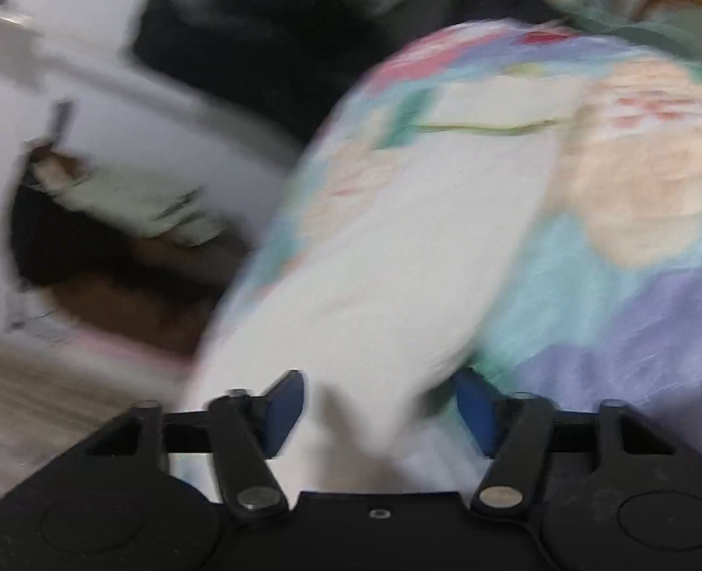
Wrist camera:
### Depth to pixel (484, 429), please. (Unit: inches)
3.7 inches

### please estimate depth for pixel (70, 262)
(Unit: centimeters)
83.4 centimeters

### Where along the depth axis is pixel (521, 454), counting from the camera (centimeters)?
6.6 centimeters

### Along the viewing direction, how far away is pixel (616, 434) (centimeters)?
6.6 centimeters

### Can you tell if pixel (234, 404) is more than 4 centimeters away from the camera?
Yes

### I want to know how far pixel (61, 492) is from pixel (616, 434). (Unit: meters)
0.103 meters

